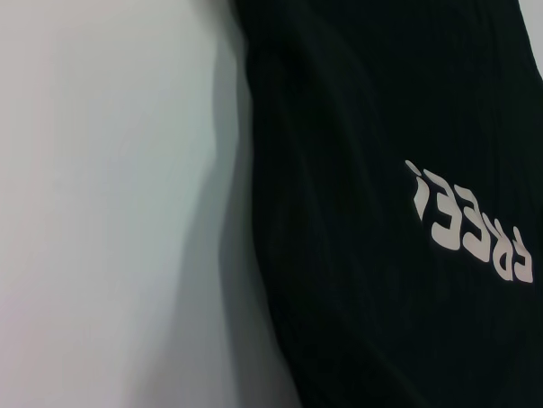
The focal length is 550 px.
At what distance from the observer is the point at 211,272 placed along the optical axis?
0.205 meters

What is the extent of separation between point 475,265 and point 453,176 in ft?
0.212

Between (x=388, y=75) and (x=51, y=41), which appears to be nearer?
(x=51, y=41)

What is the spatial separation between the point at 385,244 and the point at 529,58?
0.468m

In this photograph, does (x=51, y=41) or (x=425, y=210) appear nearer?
(x=51, y=41)

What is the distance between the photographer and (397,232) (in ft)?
0.965

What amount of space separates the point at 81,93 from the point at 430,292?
0.697 ft

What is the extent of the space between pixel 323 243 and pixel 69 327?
0.109m

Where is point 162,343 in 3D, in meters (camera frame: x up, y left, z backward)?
(-0.046, 0.036, -0.180)

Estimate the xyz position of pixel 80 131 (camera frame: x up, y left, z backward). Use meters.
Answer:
(0.024, 0.064, -0.184)

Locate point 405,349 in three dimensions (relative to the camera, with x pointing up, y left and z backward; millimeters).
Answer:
(-72, -66, -275)

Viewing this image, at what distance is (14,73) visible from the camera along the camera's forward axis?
0.174 meters

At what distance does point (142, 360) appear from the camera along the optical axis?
173 millimetres

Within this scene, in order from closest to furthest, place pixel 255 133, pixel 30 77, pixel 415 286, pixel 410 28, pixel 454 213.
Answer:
pixel 30 77 < pixel 255 133 < pixel 415 286 < pixel 454 213 < pixel 410 28

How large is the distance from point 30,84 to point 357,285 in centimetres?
16.1

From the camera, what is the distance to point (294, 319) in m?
0.209

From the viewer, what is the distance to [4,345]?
14.5cm

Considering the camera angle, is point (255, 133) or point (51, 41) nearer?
point (51, 41)

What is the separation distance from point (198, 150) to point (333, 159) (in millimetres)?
63

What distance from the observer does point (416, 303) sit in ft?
0.964

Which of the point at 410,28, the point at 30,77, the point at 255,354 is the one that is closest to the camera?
the point at 30,77

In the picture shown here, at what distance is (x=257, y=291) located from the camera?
0.718 feet

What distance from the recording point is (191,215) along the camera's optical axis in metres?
0.207
